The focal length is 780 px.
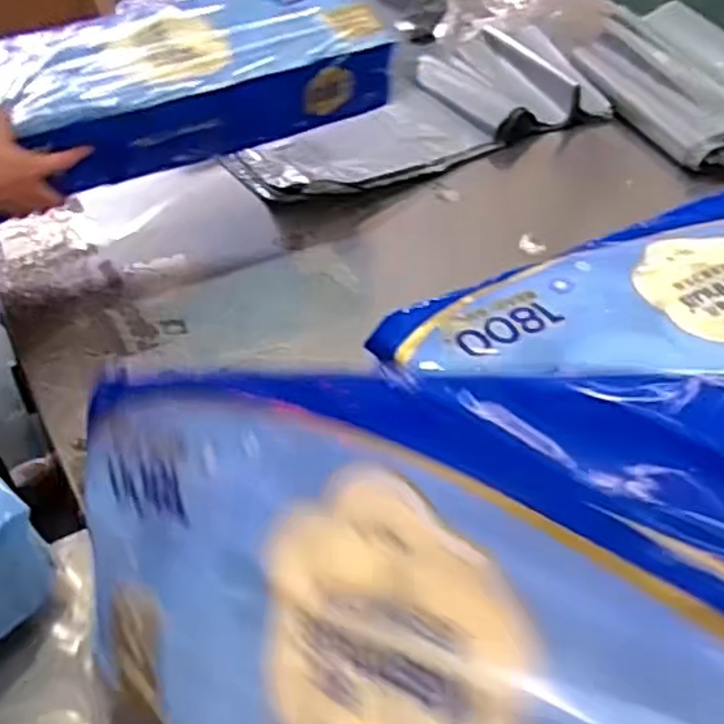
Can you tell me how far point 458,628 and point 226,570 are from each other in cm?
14.8

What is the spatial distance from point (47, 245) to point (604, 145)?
0.898 meters

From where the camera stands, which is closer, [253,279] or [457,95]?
[253,279]

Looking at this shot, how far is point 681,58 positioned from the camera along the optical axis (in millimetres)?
1334

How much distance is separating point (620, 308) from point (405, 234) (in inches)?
20.12

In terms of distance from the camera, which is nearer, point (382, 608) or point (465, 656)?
point (465, 656)

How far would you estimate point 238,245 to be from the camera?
41.28 inches

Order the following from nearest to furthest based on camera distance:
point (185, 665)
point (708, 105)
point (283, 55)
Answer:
point (185, 665) < point (283, 55) < point (708, 105)

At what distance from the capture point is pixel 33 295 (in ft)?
3.034

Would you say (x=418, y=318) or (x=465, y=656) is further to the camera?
(x=418, y=318)

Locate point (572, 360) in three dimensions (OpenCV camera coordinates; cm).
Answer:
(16.4, -0.1, 62.5)

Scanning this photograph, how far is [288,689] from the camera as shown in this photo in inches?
13.37

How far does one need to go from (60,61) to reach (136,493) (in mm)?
669

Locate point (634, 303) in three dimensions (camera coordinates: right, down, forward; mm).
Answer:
(227, -49, 672)

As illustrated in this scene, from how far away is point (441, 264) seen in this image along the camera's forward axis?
45.63 inches

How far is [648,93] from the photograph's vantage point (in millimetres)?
1329

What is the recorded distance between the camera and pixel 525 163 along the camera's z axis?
1.311 metres

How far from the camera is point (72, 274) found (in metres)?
0.968

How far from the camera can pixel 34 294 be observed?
0.928 metres

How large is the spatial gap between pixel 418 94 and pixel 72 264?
66.5 centimetres

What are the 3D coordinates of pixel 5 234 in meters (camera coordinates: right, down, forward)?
(-0.467, -0.168, 0.998)

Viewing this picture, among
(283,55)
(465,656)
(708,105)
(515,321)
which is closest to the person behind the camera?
(465,656)

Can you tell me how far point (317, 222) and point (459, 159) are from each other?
27.7 centimetres
